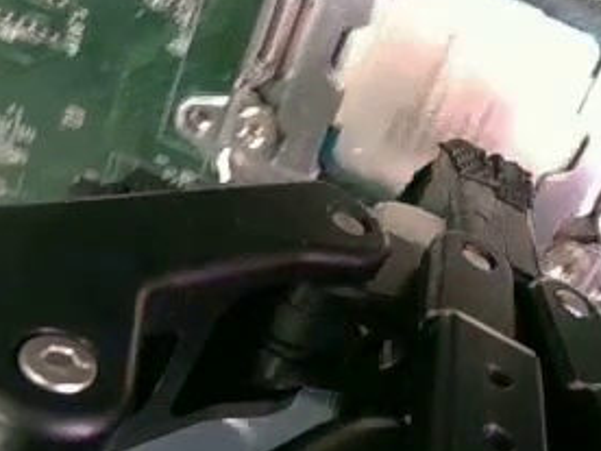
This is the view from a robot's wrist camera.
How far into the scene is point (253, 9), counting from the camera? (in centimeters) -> It's about 17.1 centimeters away.
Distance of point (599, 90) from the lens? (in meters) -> It's roughly 0.156 meters from the lens.
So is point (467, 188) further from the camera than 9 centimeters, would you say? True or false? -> True.
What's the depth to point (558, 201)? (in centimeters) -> Point (558, 201) sits about 16.7 centimeters away.
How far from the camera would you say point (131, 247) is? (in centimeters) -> 9.0 centimeters from the camera.
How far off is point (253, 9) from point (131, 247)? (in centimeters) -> Roughly 9.3 centimeters in a straight line.
